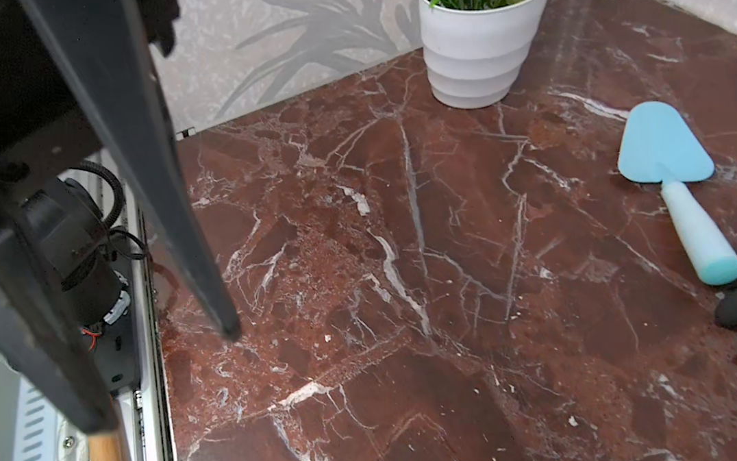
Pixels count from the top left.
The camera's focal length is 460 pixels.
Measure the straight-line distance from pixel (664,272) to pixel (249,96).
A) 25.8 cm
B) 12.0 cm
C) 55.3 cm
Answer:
C)
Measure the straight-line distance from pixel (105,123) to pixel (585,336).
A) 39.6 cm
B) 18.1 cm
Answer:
A)
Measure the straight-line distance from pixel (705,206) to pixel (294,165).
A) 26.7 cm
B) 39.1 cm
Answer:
B)
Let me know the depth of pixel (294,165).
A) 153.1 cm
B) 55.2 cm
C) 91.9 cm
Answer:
B)
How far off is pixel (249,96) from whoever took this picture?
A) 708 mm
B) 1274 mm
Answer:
A)
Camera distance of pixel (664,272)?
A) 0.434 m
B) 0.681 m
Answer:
A)
